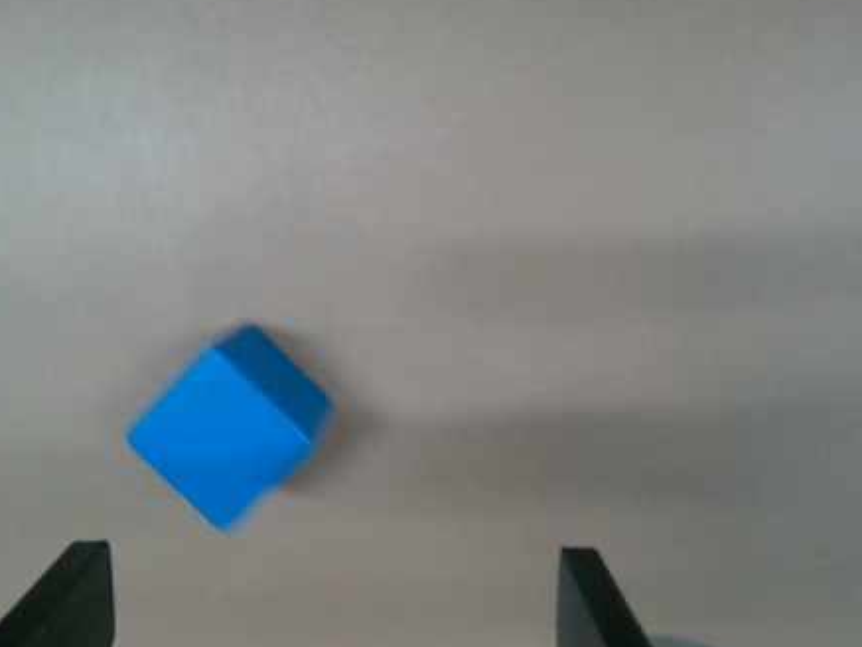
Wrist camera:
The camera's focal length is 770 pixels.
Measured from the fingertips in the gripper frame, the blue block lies 4.1 cm to the left, 0.4 cm up and 10.2 cm forward.
